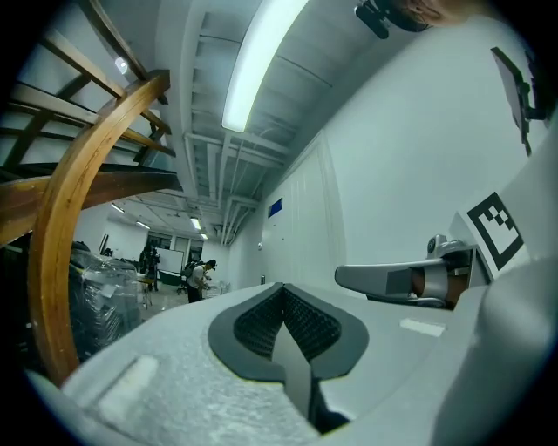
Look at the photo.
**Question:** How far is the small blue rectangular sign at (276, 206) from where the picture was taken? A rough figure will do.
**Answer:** 1.20 m

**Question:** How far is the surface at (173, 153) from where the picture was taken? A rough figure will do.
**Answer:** 1.10 m

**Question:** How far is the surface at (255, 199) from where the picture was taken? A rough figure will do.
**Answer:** 2.06 m

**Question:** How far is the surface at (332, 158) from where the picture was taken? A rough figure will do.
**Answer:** 0.67 m

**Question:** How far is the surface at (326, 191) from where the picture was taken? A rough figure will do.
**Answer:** 0.68 m

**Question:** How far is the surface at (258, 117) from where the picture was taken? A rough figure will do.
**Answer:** 1.03 m

